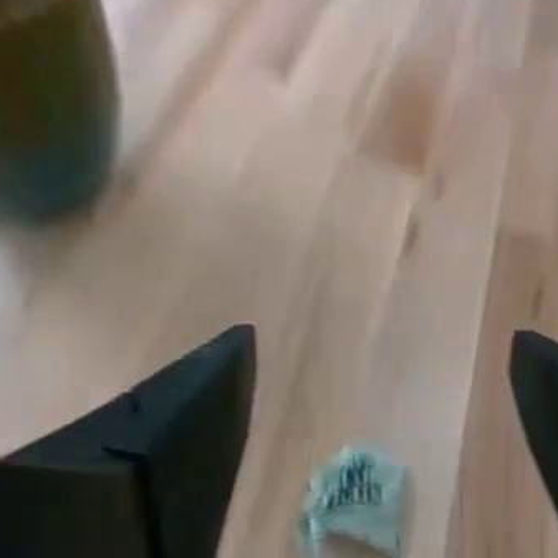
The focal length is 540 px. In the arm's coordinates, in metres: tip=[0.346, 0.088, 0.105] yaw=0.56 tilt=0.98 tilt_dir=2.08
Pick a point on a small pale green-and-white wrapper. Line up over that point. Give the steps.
Small pale green-and-white wrapper: pixel (351, 502)
Going straight down, the gripper lands at: (349, 488)
Error right in the image ≈ 0.001 m
Error up in the image ≈ -0.006 m
Image right, in the arm's axes = (cos(yaw), sin(yaw)) = (cos(0.56), sin(0.56)) = (0.847, 0.531)
Image up, in the arm's axes = (-sin(yaw), cos(yaw)) = (-0.531, 0.847)
Move = error right * image right + error up * image up = 0.001 * (0.847, 0.531) + (-0.006) * (-0.531, 0.847) = (0.004, -0.005) m
Target = tip + move = (0.346, 0.088) + (0.004, -0.005) = (0.350, 0.083) m
Length of the move = sqrt(0.004^2 + (-0.005)^2) = 0.006 m
Lined up to begin with (within 0.02 m)? 0.006 < 0.02, so yes
